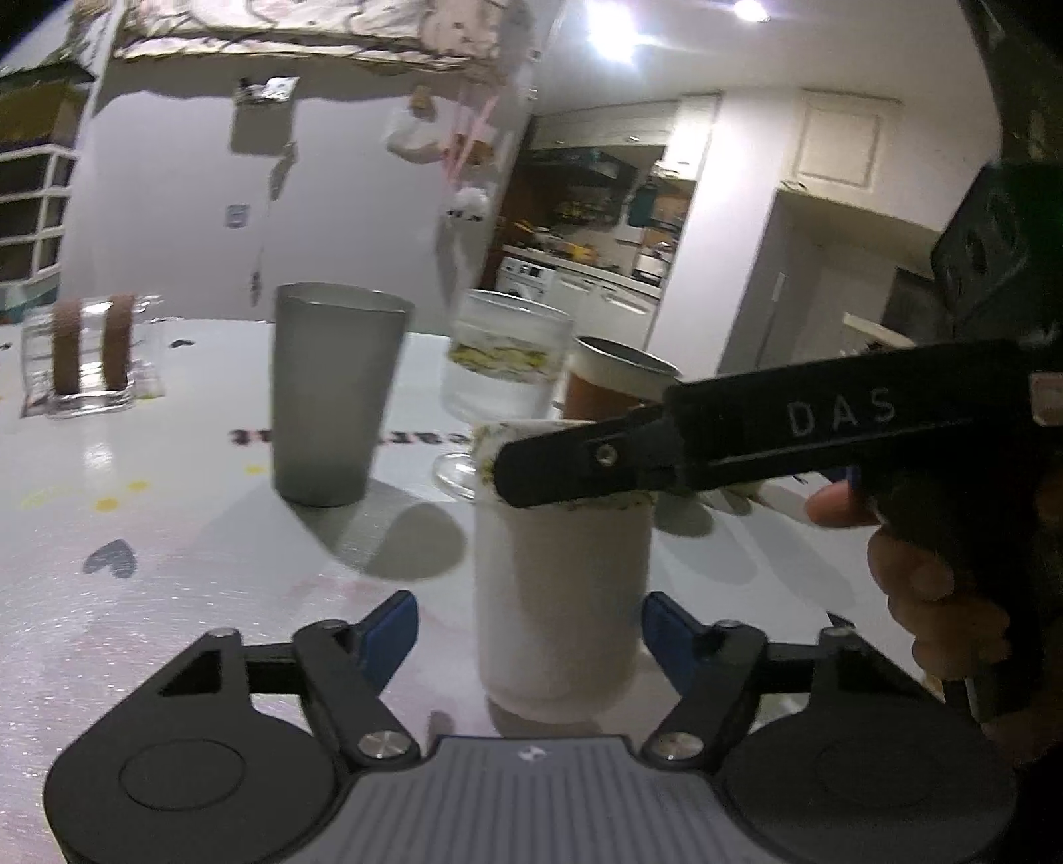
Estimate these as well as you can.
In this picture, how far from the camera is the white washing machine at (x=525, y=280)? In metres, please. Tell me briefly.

Estimated at 2.959 m.

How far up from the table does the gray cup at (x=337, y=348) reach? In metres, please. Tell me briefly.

It's 0.111 m tall.

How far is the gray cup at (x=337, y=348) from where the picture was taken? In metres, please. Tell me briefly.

0.212 m, roughly.

